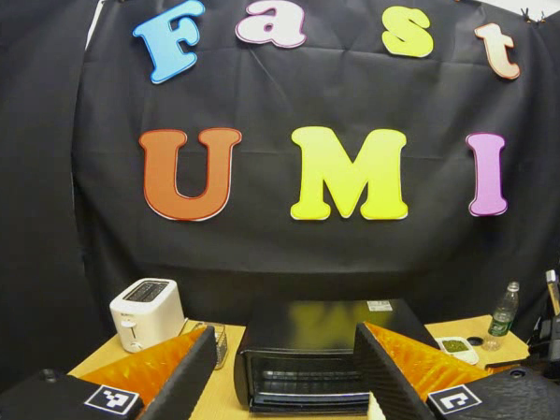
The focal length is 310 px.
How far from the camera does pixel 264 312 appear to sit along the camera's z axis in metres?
0.56

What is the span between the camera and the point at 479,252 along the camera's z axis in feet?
2.66

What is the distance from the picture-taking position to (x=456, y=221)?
80.0 centimetres

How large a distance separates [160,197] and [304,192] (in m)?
0.43

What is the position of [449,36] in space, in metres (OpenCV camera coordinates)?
(0.582, -0.677, 0.741)

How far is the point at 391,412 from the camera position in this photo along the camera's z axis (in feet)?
0.27

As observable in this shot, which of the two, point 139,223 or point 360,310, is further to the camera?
point 139,223

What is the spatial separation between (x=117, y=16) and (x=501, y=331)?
1.71 metres

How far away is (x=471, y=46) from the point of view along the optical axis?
28.41 inches

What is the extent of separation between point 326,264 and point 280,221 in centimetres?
19.4

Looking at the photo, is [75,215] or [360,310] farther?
[75,215]

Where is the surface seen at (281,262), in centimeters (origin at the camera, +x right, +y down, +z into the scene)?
(0.5, 17.0, 84.0)

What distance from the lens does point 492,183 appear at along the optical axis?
77.7 cm

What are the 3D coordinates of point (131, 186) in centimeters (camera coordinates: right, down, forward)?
(-46.1, -7.9, 84.0)

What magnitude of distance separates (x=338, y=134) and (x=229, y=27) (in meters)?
0.56

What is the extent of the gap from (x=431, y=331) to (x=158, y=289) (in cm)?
76.0

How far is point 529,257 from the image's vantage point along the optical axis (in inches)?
31.19

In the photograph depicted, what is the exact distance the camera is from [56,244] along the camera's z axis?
722 mm

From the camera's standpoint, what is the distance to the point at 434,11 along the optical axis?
0.74 metres

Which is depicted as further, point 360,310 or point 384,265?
point 384,265

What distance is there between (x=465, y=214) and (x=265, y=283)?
656mm
